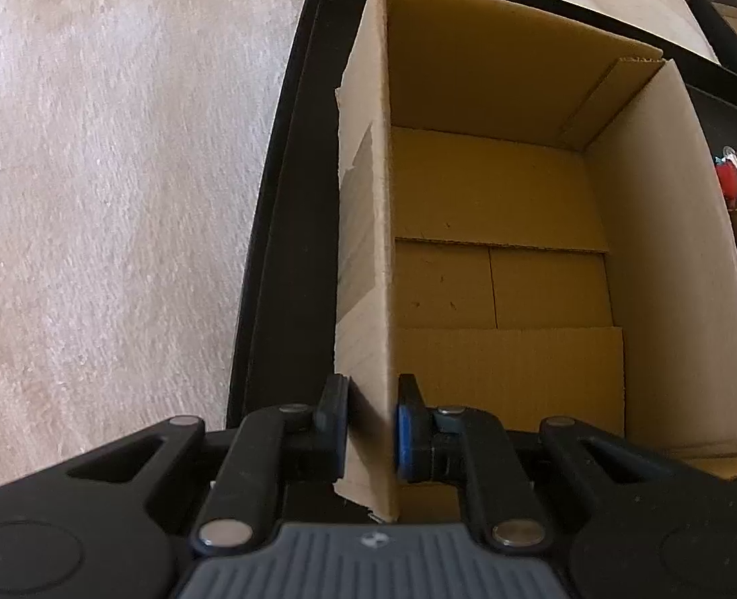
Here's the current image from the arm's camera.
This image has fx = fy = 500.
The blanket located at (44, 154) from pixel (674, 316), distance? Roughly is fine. 0.33 m.
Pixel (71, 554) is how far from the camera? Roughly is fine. 0.05 m.
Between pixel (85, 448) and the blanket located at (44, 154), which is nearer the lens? Pixel (85, 448).
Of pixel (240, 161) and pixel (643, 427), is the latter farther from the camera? No.
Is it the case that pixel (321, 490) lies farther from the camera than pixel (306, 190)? No.
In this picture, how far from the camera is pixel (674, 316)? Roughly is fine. 0.19 m.
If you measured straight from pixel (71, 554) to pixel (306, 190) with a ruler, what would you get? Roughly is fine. 0.21 m.
